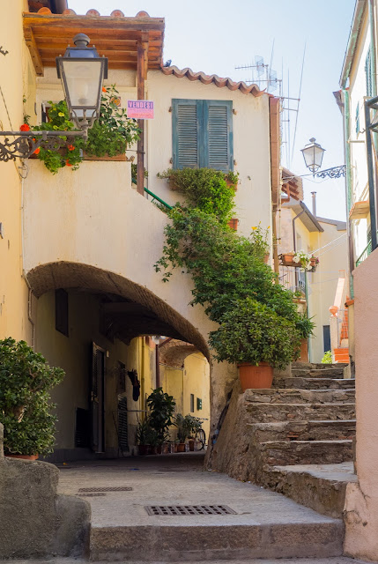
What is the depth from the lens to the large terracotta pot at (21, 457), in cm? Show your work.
Opposite edges: (4, 457), (38, 457)
Physical span parallel to the image plane ≈ 31.0 cm
Span in pixels = 38 - 4 = 34 px
Focal length ≈ 740 px
Distance from the camera = focal length · physical span / span in pixels = 740 · 31.0 / 34 = 674.7 cm
